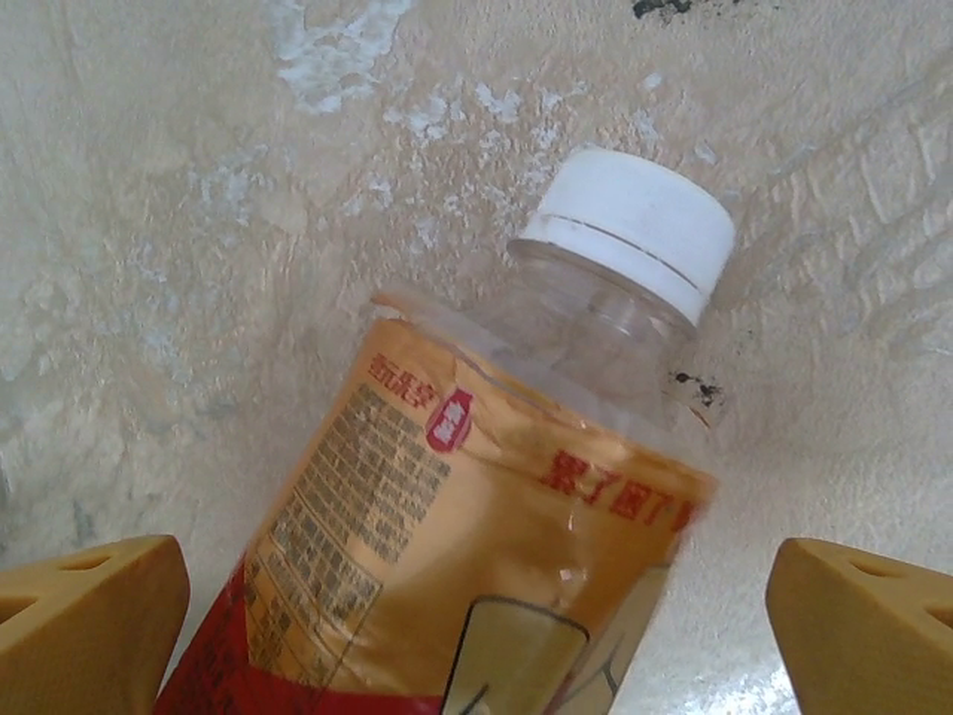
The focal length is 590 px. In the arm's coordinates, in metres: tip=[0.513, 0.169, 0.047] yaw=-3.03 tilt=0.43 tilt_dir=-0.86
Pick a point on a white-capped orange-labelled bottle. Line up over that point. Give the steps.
White-capped orange-labelled bottle: pixel (492, 522)
Spot straight below the gripper: (477, 565)
Offset right in the picture ≈ 0.008 m
Offset up in the picture ≈ 0.017 m
Picture right, in the arm's axes = (cos(yaw), sin(yaw)) = (cos(-3.03), sin(-3.03)) = (-0.994, -0.111)
Picture up, in the arm's axes = (-sin(yaw), cos(yaw)) = (0.111, -0.994)
Move = offset right * picture right + offset up * picture up = 0.008 * (-0.994, -0.111) + 0.017 * (0.111, -0.994) = (-0.006, -0.018) m
New position = tip + move = (0.513, 0.169) + (-0.006, -0.018) = (0.507, 0.151) m
Distance to move = sqrt((-0.006)^2 + (-0.018)^2) = 0.019 m
Already lined up (within 0.02 m)? 0.019 < 0.02, so yes
